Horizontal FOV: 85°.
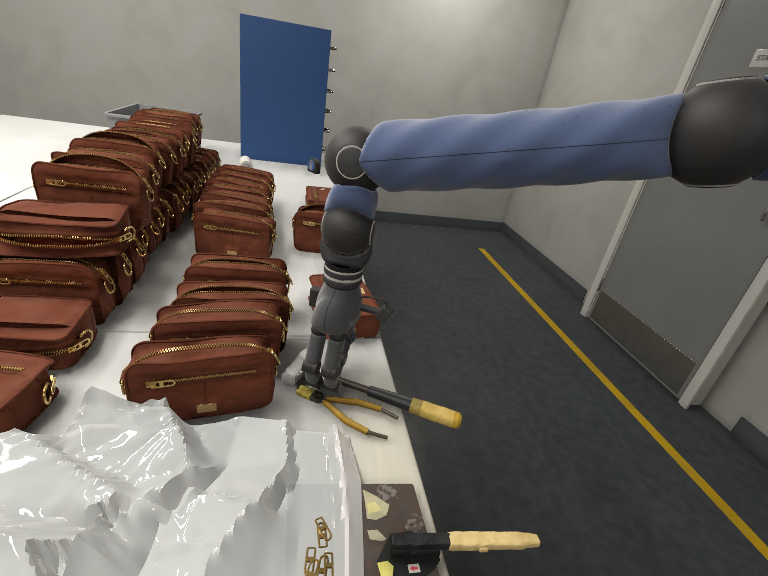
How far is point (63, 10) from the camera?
281.8 centimetres

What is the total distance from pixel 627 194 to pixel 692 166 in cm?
253.0

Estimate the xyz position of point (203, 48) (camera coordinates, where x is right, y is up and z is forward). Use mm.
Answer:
(-1316, 1746, 3053)

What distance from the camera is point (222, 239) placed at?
1052mm

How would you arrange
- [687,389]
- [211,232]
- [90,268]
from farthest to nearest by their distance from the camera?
[687,389]
[211,232]
[90,268]

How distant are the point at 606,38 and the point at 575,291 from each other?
176.3 centimetres

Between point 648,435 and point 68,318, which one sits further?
point 648,435

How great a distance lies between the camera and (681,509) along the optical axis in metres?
1.527

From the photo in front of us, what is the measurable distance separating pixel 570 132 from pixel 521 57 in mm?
3570

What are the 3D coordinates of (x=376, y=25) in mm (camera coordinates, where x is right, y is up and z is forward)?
(-57, 1987, 3170)

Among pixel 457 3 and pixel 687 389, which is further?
pixel 457 3

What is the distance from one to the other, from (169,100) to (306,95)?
1.768 meters

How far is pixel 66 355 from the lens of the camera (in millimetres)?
660

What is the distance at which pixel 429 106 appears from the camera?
351.4 centimetres

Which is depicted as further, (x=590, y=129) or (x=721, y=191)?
(x=721, y=191)

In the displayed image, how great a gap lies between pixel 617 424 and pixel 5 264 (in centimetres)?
216.1

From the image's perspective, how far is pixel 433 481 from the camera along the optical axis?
1474 mm

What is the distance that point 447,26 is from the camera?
3255 mm

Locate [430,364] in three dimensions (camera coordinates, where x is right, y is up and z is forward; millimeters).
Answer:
(230, -379, 2075)

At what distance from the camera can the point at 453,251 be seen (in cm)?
351.1

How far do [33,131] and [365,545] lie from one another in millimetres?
2419

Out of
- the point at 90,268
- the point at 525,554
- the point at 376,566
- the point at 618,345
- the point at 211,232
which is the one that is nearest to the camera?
the point at 376,566

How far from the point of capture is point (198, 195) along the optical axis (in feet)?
4.682
